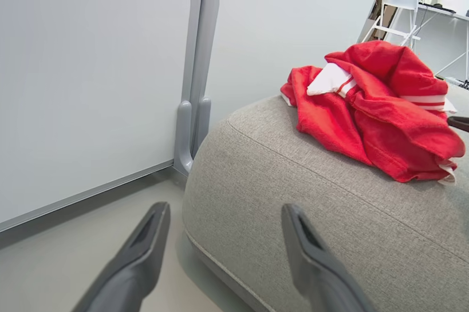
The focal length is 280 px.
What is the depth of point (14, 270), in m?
0.50
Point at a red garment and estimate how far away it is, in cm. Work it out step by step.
Position in the image: (368, 124)
Endpoints: (355, 159), (405, 47)
Size in pixels = √((405 − 355)² + (159 − 47)²) = 123 px
True size ≈ 14.1 cm
Depth = focal length × true size / size in pixels = 280 × 14.1 / 123 = 32.1 cm
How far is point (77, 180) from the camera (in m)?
0.56
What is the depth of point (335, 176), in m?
0.32
